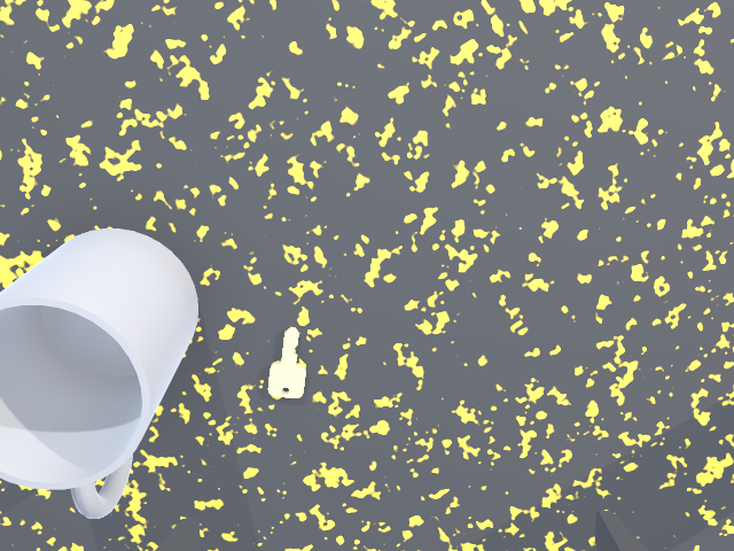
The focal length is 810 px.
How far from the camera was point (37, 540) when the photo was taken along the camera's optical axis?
1.497 feet

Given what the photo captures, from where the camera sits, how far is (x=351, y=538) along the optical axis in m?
0.461

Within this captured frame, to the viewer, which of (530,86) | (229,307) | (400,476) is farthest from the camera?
(400,476)

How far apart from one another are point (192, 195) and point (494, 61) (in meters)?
0.160

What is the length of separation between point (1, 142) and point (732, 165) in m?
0.357

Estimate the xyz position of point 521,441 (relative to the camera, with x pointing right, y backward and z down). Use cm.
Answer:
(8.5, -44.5, 9.1)

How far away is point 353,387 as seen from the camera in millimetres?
434

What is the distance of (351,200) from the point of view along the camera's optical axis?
0.404m

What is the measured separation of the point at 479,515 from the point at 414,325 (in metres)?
0.122

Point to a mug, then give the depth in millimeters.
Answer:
[65,370], 410 millimeters

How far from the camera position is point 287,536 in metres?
0.460

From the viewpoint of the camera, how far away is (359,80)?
38.7 centimetres

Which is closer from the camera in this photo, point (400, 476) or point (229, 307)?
point (229, 307)

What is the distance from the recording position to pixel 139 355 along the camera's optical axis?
1.028 feet

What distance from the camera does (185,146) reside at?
0.394m

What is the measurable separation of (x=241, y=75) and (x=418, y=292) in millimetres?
138

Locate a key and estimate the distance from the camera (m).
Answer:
(288,370), 0.426 m

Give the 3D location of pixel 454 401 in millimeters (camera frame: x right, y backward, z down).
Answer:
(47, -437, 68)

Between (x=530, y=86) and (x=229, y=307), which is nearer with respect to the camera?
(x=530, y=86)
